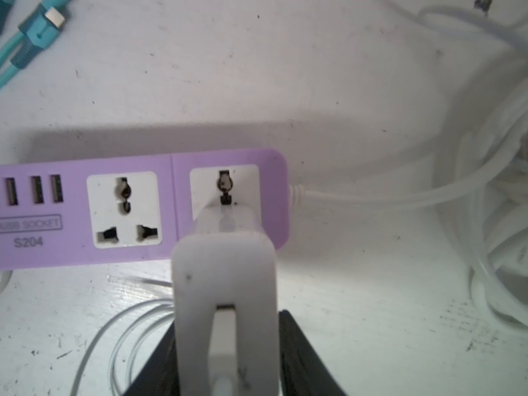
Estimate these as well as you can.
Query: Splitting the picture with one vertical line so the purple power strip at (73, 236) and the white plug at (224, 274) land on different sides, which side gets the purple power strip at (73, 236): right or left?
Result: left
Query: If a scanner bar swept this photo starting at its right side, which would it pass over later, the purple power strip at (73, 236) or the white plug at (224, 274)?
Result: the purple power strip
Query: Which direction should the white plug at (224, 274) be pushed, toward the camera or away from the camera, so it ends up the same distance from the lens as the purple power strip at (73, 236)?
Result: away from the camera
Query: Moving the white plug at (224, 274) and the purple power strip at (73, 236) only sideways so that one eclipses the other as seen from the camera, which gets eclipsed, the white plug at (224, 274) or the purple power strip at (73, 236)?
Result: the purple power strip
